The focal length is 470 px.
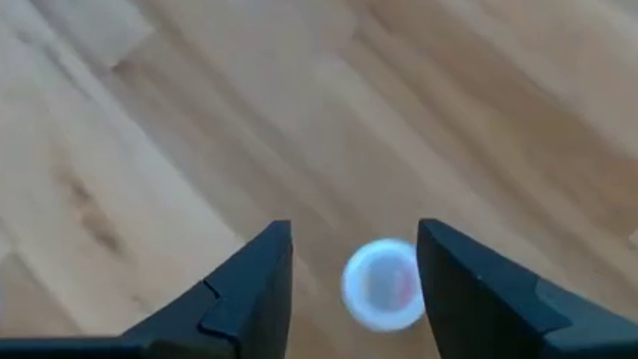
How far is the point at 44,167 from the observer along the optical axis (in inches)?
10.33

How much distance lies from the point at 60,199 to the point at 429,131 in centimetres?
20.3

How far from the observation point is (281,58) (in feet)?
0.85

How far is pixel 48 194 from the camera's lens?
259 millimetres

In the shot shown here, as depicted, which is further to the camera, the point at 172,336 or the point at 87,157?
the point at 87,157

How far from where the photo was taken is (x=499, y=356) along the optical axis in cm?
7.1

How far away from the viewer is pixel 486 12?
254mm

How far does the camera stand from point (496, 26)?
25.2cm

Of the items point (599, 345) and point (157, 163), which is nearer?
point (599, 345)

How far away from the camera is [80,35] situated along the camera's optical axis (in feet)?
0.91

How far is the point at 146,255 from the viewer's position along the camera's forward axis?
24.6 cm

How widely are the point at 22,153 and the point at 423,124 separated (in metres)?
0.23

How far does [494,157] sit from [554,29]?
7.9 cm

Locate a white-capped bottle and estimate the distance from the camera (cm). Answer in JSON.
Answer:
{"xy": [382, 282], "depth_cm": 17.1}

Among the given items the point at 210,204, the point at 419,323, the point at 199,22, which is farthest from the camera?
the point at 199,22

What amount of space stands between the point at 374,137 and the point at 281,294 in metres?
0.17

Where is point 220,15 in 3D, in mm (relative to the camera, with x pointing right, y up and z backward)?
(-58, 96, -271)

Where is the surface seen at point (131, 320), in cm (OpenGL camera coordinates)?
(-9.5, -7.1, -24.0)
